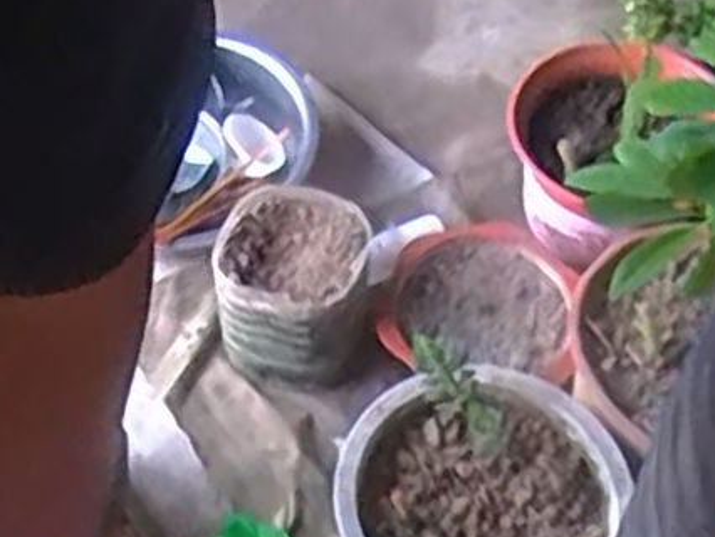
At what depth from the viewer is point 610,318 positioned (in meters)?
1.156

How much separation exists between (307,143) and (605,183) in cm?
51.7

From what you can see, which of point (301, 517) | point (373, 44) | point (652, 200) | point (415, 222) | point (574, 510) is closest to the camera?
point (652, 200)

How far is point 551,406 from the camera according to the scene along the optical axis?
3.742 ft

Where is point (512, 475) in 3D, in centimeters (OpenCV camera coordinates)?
(14.6, 19.5, 111.5)

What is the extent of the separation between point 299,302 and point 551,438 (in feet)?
0.915

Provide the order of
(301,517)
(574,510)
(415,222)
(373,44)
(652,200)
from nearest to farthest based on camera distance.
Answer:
1. (652,200)
2. (574,510)
3. (301,517)
4. (415,222)
5. (373,44)

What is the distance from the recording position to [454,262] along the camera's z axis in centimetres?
131.1

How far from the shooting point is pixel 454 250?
1.327 metres

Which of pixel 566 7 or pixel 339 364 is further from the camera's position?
pixel 566 7

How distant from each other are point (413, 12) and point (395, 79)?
5.40 inches

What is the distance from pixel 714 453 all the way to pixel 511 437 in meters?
0.618

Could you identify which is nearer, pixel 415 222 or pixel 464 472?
pixel 464 472

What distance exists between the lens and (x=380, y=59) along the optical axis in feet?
5.149

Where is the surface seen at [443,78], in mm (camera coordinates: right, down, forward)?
(113, -250, 1554)

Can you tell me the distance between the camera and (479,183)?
56.37 inches

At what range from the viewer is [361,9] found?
1592 millimetres

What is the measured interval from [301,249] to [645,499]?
0.663 meters

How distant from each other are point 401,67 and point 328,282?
473 mm

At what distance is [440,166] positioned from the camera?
145.1cm

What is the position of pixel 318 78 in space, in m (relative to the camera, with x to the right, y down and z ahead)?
(-0.052, -0.248, 1.533)

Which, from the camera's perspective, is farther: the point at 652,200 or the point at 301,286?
the point at 301,286

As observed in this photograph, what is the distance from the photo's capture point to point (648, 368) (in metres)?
1.123
